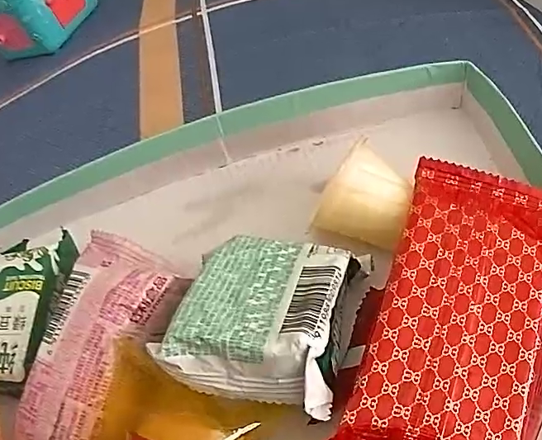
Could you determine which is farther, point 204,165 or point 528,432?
point 204,165

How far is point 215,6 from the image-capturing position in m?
0.34

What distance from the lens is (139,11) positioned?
36.3 centimetres

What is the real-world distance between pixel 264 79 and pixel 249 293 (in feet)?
0.52

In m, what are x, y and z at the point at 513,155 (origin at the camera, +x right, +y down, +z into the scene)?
(0.105, -0.033, 0.207)

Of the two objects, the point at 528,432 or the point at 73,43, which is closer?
the point at 528,432

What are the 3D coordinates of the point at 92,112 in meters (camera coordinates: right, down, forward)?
(-0.111, -0.072, 0.302)

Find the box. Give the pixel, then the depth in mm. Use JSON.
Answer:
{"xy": [212, 123], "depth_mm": 234}

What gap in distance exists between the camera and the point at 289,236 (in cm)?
22.1

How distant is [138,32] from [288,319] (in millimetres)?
274

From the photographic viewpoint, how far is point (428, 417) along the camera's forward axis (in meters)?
0.13

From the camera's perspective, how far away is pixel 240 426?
142 millimetres

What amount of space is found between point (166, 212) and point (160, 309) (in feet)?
0.24

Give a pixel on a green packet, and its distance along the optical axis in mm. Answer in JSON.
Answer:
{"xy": [254, 325], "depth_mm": 151}

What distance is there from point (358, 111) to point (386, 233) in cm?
8.0

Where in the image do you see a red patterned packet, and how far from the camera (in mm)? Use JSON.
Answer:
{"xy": [452, 333], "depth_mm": 144}

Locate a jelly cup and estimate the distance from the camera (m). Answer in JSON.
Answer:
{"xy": [365, 201], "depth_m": 0.185}

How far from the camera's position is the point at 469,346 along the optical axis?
5.54 inches

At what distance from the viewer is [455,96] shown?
9.38 inches

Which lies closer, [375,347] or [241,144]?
[375,347]

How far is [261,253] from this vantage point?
182mm
